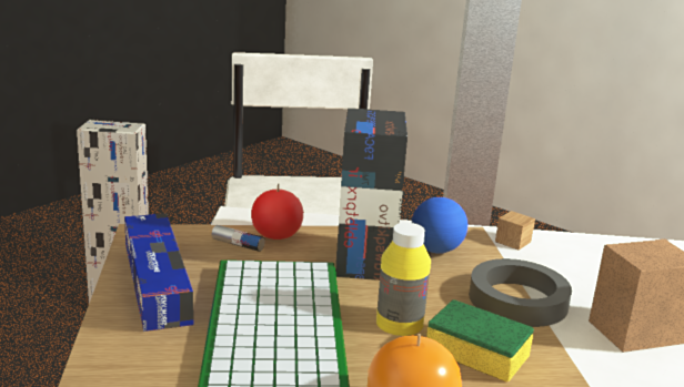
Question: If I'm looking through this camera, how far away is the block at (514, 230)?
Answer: 963mm

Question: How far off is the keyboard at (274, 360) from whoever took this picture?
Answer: 691mm

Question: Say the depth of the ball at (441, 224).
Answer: 905mm

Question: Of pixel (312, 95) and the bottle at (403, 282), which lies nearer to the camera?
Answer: the bottle at (403, 282)

